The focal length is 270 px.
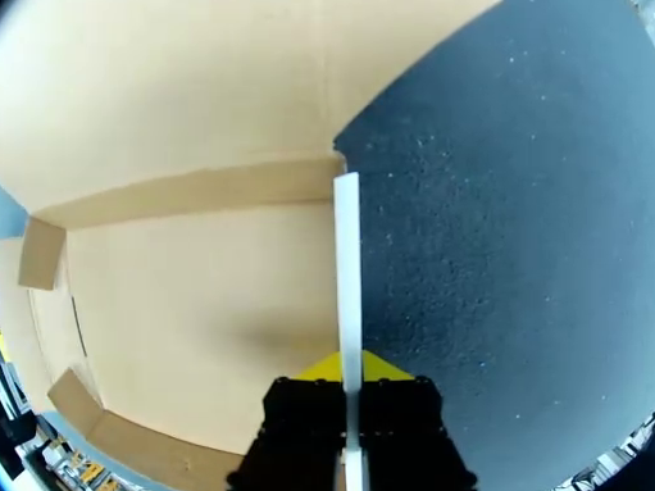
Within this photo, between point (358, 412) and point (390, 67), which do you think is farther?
point (390, 67)

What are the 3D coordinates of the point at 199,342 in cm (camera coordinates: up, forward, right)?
(-4.5, 11.0, -6.1)

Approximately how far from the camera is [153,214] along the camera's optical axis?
0.351ft

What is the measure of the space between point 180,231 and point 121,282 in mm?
47

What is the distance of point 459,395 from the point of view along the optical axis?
0.105 meters

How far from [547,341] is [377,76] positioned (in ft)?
0.517

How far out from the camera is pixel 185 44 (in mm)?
108

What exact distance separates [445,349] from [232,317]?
9.4 cm

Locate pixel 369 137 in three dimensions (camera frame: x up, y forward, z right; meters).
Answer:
(0.044, 0.103, 0.017)

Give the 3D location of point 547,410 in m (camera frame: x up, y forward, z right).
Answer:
(-0.105, 0.101, 0.135)

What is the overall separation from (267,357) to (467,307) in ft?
0.294

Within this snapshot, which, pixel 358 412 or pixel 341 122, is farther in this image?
pixel 341 122

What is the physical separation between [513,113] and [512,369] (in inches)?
5.08

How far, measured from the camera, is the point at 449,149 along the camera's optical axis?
0.329 feet

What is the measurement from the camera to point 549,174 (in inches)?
3.77

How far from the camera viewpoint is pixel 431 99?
0.327 feet

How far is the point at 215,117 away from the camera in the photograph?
10.3 cm

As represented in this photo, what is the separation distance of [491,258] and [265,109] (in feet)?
0.387

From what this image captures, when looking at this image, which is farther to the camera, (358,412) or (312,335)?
(312,335)

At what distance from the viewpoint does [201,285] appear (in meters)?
0.108

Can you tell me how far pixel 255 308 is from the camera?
0.107m
